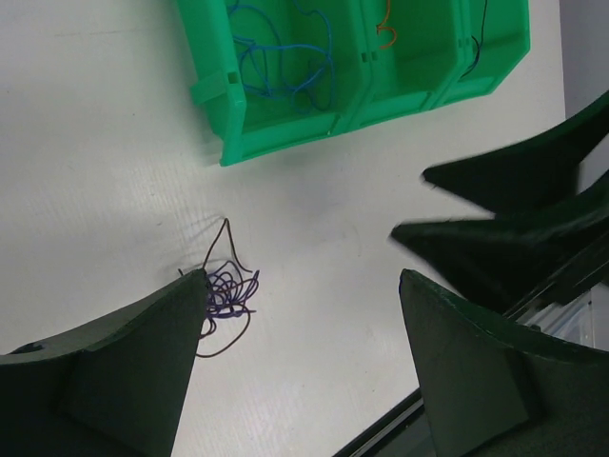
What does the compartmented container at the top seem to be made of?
Plastic, by the look of it.
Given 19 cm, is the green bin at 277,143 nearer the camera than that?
no
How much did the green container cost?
The photo can't show that.
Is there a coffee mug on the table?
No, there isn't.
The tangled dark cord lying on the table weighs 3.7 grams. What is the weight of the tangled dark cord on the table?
The tangled dark cord weighs 3.7 grams.
